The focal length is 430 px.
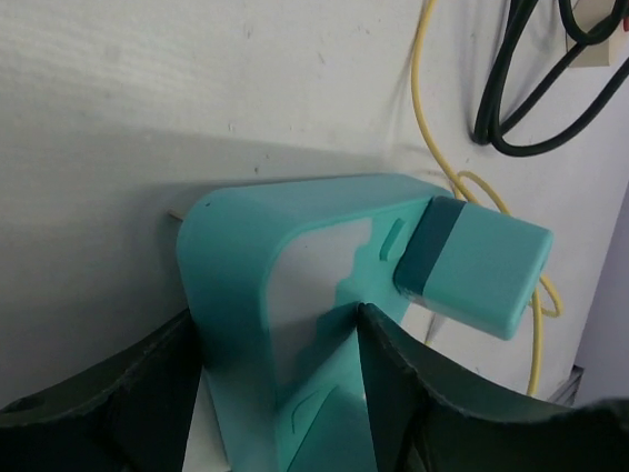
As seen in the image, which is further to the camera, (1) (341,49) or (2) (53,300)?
(1) (341,49)

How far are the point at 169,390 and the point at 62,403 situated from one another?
0.115 ft

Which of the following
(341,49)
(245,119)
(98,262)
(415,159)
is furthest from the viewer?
(415,159)

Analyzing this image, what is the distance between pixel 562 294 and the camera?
0.539 metres

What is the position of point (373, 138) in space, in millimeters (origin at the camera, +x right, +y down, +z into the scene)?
(27, -44, 196)

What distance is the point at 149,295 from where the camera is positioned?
0.136 m

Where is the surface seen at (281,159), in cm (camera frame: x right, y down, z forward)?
(-1.2, -2.8, 16.1)

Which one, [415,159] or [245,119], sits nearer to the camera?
[245,119]

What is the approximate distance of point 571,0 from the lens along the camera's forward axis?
1.066 feet

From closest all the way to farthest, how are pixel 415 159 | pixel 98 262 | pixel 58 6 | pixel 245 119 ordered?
pixel 58 6
pixel 98 262
pixel 245 119
pixel 415 159

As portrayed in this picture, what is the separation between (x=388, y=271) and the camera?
15.6cm

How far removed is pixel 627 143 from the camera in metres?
0.591

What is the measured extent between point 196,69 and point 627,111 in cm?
60.6

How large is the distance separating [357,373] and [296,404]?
41mm

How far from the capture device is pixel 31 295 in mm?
111

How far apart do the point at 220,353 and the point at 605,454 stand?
105mm

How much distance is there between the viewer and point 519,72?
0.289m

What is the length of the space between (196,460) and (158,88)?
13.8cm

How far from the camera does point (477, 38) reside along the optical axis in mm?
239

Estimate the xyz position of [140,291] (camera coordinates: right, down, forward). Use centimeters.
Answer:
(-5.4, 1.7, 13.3)

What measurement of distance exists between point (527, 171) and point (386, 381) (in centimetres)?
29.8

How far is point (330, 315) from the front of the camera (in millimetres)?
132

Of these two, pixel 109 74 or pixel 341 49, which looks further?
pixel 341 49
